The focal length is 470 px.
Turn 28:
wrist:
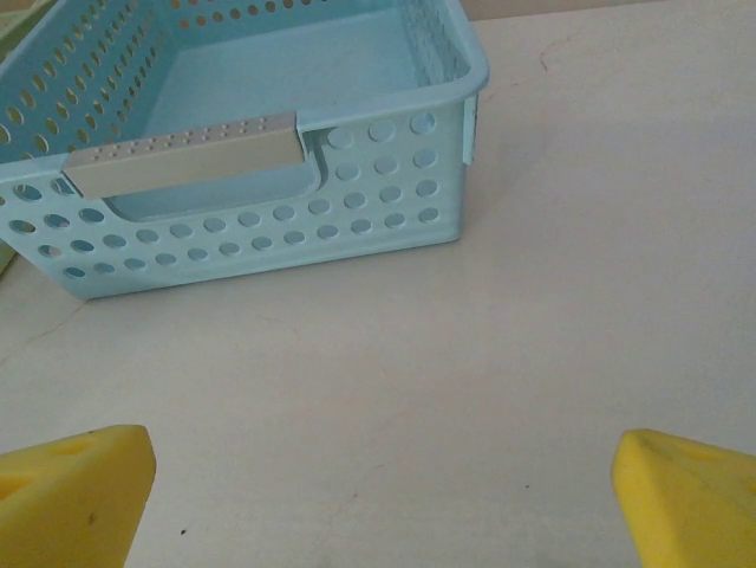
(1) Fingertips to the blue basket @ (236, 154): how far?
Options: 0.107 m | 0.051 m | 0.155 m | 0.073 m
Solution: 0.107 m
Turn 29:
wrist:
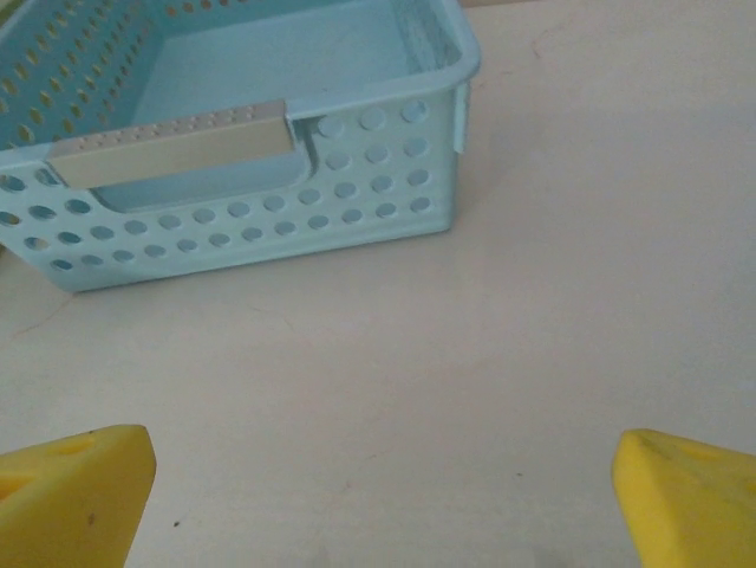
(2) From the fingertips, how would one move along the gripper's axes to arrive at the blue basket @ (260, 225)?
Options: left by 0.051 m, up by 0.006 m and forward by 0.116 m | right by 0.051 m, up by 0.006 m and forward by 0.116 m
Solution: left by 0.051 m, up by 0.006 m and forward by 0.116 m
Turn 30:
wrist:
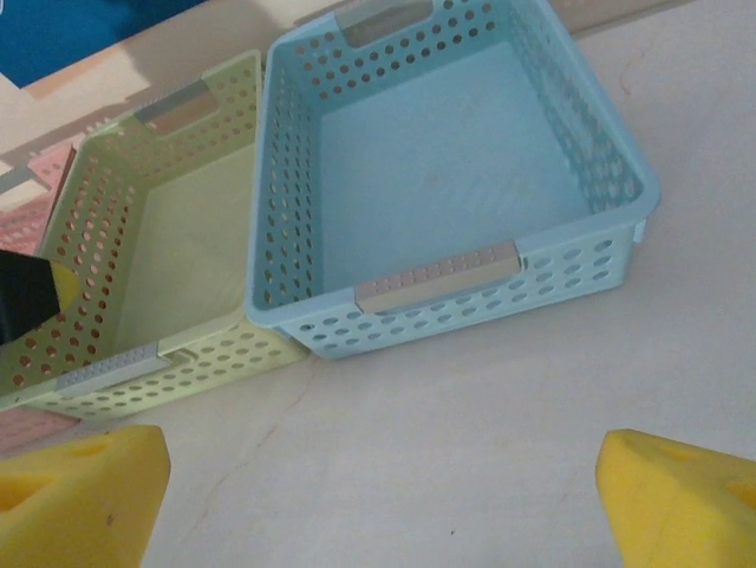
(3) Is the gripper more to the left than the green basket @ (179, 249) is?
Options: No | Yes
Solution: No
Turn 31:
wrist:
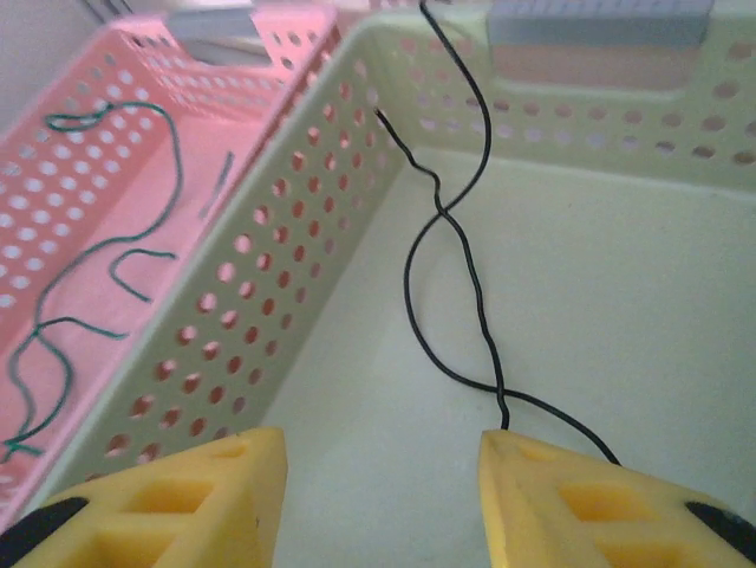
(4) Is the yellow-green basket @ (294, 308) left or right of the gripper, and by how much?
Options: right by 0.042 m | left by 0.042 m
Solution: left by 0.042 m
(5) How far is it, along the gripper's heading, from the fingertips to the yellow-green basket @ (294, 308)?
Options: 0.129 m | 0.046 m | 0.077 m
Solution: 0.129 m
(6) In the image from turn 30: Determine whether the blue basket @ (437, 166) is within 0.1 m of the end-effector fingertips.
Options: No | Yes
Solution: No
